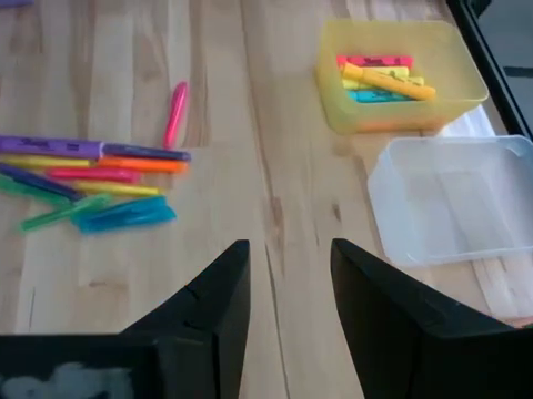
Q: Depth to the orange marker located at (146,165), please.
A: 37.0 centimeters
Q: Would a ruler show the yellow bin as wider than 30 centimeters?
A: nope
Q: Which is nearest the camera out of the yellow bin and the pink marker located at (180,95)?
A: the pink marker
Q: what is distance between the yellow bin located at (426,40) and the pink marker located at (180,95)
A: 33.8 centimeters
